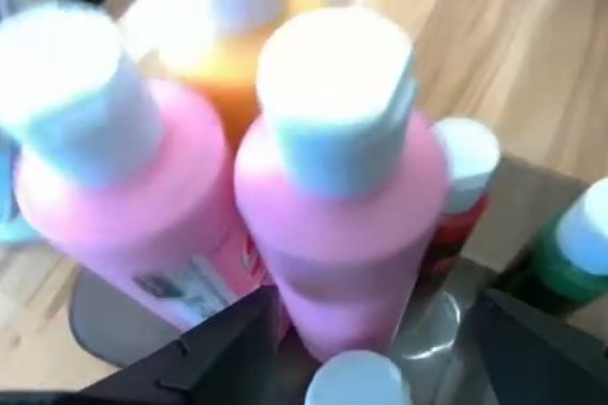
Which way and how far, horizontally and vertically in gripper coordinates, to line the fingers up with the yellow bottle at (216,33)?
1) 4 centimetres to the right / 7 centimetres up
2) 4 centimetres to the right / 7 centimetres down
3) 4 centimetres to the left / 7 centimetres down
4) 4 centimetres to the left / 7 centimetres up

4) 4 centimetres to the left / 7 centimetres up

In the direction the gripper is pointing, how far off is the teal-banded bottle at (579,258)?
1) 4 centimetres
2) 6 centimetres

1) 4 centimetres

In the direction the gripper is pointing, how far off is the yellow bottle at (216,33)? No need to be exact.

2 centimetres

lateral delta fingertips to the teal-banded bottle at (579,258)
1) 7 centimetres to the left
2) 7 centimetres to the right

2) 7 centimetres to the right

